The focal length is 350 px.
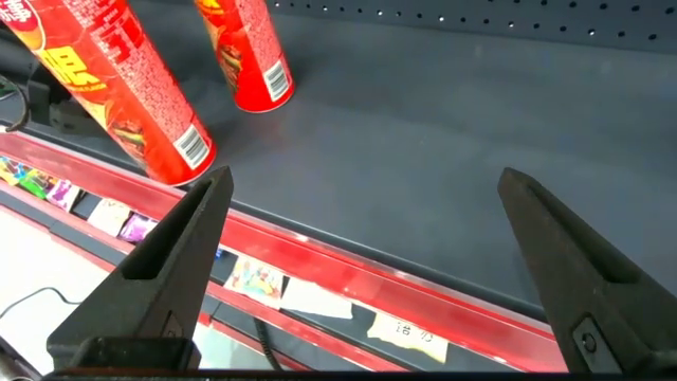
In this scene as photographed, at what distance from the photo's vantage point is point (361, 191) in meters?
0.276

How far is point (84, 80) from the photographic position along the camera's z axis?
21.4cm

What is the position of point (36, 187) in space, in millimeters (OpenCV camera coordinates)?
(-807, -10, 938)

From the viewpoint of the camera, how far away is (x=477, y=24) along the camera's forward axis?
0.382 m

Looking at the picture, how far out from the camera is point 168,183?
1.005 ft

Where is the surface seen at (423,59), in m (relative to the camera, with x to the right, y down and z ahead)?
(0.091, -0.140, 0.372)

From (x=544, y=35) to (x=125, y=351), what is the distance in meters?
0.437

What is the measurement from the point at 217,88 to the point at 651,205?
40.1 cm

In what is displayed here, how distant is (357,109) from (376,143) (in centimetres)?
5.0

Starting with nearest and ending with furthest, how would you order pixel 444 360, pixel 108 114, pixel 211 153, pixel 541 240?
pixel 541 240 < pixel 108 114 < pixel 211 153 < pixel 444 360

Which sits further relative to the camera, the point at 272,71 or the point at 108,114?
the point at 272,71

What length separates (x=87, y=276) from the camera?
1276 millimetres

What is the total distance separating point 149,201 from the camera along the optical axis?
1.086ft

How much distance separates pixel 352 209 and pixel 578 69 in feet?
0.849

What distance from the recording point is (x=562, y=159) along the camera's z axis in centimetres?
26.9

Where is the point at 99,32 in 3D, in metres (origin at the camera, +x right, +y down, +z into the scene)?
(-0.138, -0.092, 0.202)

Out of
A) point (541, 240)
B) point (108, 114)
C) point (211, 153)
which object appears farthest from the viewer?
point (211, 153)

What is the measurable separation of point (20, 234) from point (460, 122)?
1818mm

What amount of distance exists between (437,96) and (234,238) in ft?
0.741

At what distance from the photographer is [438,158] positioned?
0.285 metres

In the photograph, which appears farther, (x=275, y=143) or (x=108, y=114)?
(x=275, y=143)

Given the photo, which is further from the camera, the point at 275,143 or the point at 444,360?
the point at 444,360

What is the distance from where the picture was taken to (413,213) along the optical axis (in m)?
0.256
